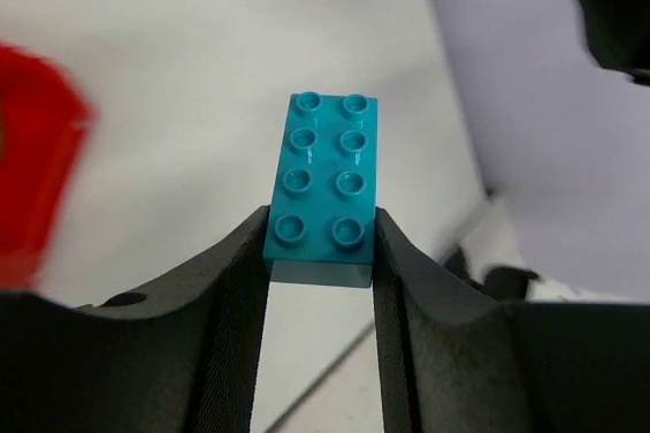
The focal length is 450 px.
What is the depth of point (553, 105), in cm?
73.6
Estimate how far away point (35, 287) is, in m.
0.316
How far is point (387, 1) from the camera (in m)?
0.625
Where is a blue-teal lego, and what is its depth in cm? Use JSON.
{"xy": [319, 243], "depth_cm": 12.5}
